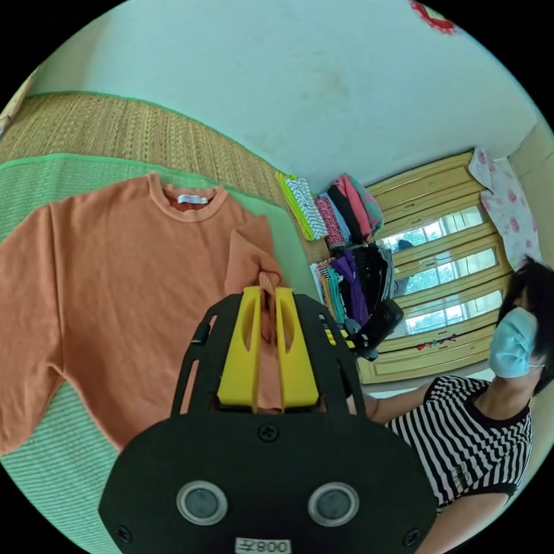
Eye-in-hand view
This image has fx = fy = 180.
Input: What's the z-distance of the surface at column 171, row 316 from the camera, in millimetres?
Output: 278 mm
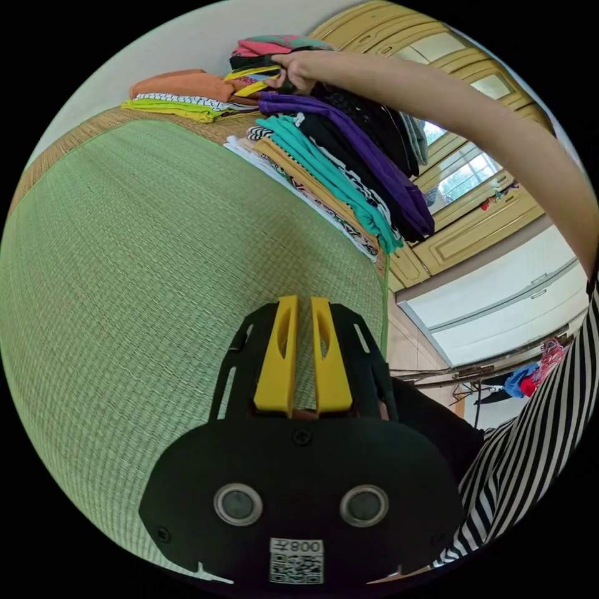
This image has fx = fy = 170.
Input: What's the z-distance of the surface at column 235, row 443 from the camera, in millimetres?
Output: 44 mm
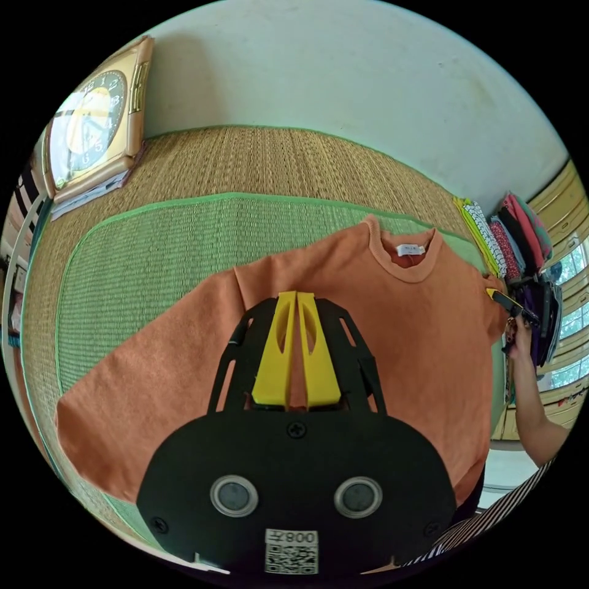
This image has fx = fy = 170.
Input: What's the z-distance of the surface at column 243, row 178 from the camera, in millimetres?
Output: 246 mm
